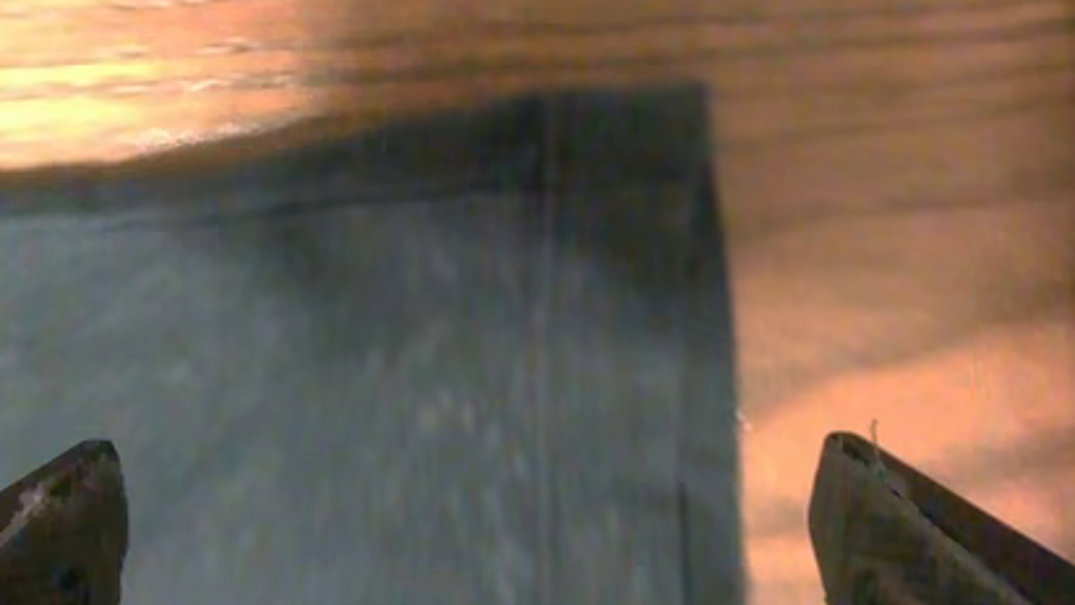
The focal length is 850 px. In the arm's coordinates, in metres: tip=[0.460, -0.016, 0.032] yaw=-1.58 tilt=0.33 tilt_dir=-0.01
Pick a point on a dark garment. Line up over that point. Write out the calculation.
Dark garment: at (379, 332)
Spot straight below the gripper: (462, 386)
Gap right in the picture: about -0.013 m
Gap up in the picture: about 0.009 m
Picture right, in the arm's axes = (cos(yaw), sin(yaw)) = (cos(-1.58), sin(-1.58)) = (-0.009, -1.000)
Picture up, in the arm's axes = (-sin(yaw), cos(yaw)) = (1.000, -0.009)
Move = gap right * picture right + gap up * picture up = -0.013 * (-0.009, -1.000) + 0.009 * (1.000, -0.009) = (0.009, 0.013) m
Goal = tip + move = (0.460, -0.016) + (0.009, 0.013) = (0.469, -0.003) m
Length of the move = sqrt(0.009^2 + 0.013^2) = 0.016 m
Lined up to begin with (within 0.02 m)? 0.016 < 0.02, so yes
